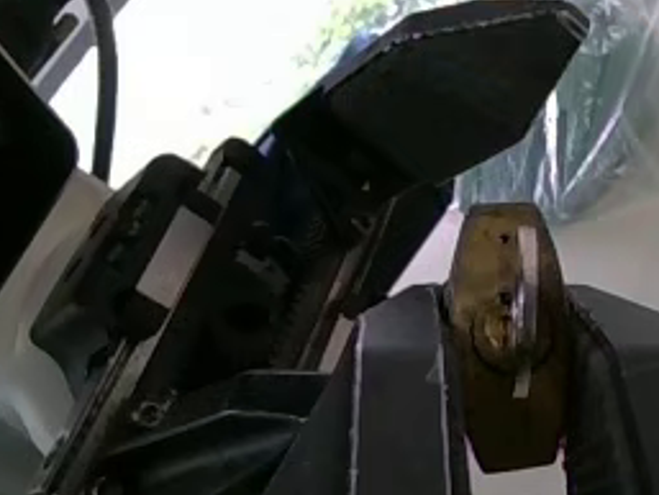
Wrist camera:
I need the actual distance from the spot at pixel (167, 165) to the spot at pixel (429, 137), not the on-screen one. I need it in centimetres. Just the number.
4.8
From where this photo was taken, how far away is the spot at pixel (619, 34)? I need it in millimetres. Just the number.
565
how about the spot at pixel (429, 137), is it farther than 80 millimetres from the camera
yes
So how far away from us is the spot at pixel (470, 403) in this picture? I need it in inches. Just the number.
3.7
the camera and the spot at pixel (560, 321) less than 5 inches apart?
yes
